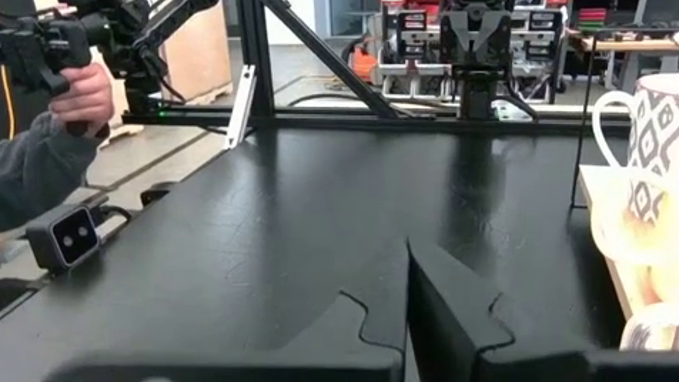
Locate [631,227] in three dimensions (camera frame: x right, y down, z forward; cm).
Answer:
(21.3, 2.7, 33.2)

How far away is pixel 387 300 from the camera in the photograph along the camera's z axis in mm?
73

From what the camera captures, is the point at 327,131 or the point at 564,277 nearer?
the point at 564,277

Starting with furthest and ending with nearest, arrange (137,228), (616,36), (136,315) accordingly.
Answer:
(616,36)
(137,228)
(136,315)

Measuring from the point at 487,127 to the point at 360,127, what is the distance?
0.178 m

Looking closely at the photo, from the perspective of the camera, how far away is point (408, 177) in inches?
20.57

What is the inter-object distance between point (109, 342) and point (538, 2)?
1625 mm

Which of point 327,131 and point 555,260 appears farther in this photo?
point 327,131

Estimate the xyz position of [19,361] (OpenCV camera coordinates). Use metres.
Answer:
(-0.201, 0.107, 0.305)

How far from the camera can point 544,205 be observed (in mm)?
450

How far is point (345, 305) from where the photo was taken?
7.2 cm

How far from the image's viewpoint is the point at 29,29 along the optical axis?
58.7cm

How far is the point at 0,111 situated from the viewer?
6.972ft

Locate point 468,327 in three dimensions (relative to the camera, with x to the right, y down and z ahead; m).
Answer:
(0.018, 0.019, 0.065)

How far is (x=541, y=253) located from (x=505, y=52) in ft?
0.923

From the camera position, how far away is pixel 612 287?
336 mm

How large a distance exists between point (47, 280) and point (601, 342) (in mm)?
408

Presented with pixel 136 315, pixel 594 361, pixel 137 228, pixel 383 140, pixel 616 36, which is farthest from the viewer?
pixel 616 36

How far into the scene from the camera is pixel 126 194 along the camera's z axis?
79.75 inches

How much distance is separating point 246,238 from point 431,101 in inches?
15.93

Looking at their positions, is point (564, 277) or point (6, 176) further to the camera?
point (6, 176)

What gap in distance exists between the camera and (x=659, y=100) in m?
0.285

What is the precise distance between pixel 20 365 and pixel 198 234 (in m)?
0.166
